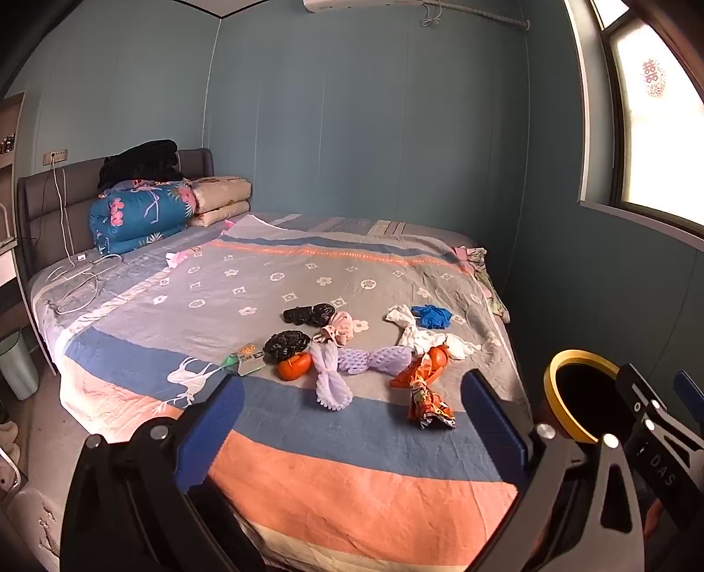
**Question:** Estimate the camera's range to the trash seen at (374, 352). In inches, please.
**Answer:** 18.3 in

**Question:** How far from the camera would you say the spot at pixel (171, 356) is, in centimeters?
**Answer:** 45.2 cm

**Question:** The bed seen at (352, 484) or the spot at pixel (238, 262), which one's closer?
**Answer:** the bed seen at (352, 484)

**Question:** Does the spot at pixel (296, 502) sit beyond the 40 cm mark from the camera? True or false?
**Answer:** false

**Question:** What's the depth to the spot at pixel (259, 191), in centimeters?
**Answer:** 208.9 cm

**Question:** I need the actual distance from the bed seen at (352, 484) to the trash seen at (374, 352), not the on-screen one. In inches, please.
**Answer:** 9.3 in

